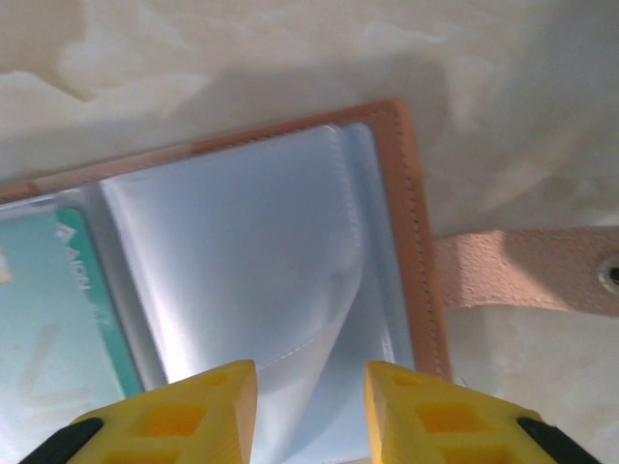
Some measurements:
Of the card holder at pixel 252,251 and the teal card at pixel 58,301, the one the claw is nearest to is the card holder.
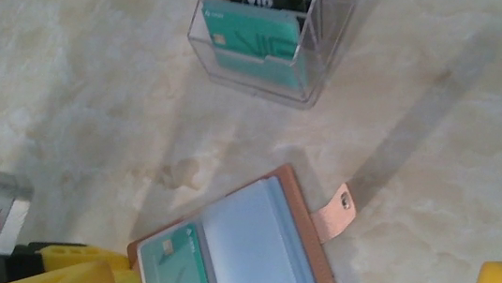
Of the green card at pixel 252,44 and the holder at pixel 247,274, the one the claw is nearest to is the holder.
